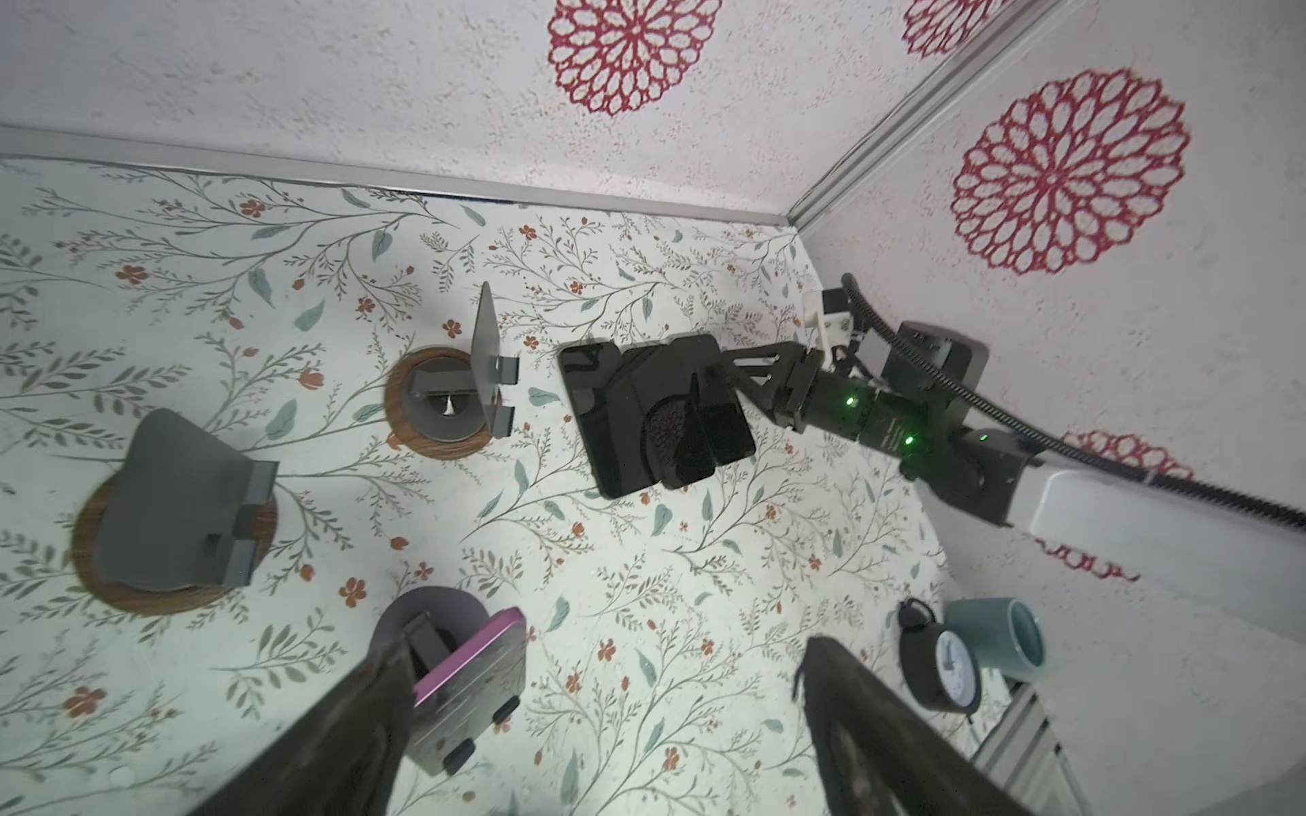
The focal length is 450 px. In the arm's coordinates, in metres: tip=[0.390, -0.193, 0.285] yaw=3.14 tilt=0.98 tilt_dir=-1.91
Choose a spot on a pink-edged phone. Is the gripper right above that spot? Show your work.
Pink-edged phone: at (470, 659)
Going straight down, the gripper lands at: (474, 650)
Error right in the picture: about -0.001 m
Error up in the picture: about -0.004 m
Picture right, in the arm's axes = (cos(yaw), sin(yaw)) = (cos(3.14), sin(3.14)) = (-1.000, 0.002)
Picture up, in the arm's axes = (-sin(yaw), cos(yaw)) = (-0.002, -1.000)
Move = error right * picture right + error up * picture up = -0.001 * (-1.000, 0.002) + (-0.004) * (-0.002, -1.000) = (0.001, 0.004) m
Target = tip + move = (0.390, -0.193) + (0.001, 0.004) = (0.391, -0.189) m
Length of the move = sqrt(0.001^2 + 0.004^2) = 0.004 m
Lined up (within 0.02 m)? 0.004 < 0.02, so yes
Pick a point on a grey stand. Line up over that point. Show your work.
Grey stand: at (439, 615)
Going straight down, the gripper lands at: (474, 650)
Error right in the picture: about 0.002 m
Error up in the picture: about 0.018 m
Picture right, in the arm's axes = (cos(yaw), sin(yaw)) = (cos(3.14), sin(3.14)) = (-1.000, 0.002)
Picture up, in the arm's axes = (-sin(yaw), cos(yaw)) = (-0.002, -1.000)
Move = error right * picture right + error up * picture up = 0.002 * (-1.000, 0.002) + 0.018 * (-0.002, -1.000) = (-0.002, -0.018) m
Target = tip + move = (0.390, -0.193) + (-0.002, -0.018) = (0.388, -0.211) m
Length of the move = sqrt((-0.002)^2 + (-0.018)^2) = 0.018 m
Already lined up (within 0.02 m)? 0.018 < 0.02, so yes
